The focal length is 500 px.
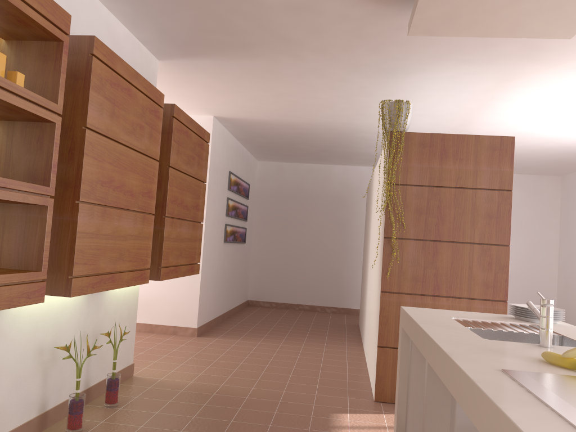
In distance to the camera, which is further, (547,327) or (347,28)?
(347,28)

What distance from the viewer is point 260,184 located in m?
8.63

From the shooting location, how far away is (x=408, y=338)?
2695 millimetres

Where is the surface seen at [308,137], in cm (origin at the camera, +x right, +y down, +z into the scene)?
(27, -102, 648)

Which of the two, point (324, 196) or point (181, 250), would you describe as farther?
point (324, 196)

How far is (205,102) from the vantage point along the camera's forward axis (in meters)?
5.13

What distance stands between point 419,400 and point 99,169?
1.85m

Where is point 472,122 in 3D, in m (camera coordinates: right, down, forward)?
(1.92, -0.98, 5.20)

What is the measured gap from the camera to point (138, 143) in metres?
2.84

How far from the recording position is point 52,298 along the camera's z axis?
2.73 meters

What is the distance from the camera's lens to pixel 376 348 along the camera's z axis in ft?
12.5

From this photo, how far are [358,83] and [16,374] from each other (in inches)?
128

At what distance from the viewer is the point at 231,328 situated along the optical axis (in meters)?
6.26

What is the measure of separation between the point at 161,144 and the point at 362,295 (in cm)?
411

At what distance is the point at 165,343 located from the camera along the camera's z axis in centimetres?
512

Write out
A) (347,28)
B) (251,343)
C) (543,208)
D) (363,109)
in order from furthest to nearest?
(543,208)
(251,343)
(363,109)
(347,28)

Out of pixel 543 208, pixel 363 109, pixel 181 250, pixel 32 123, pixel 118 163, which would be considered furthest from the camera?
pixel 543 208

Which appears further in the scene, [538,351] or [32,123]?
[32,123]

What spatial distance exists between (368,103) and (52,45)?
325 cm

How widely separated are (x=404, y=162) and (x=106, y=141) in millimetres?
2163

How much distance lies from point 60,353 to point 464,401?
236 centimetres

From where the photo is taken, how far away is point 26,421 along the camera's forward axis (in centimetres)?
257

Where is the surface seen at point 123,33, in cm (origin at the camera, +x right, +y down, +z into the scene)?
(-111, -123, 337)
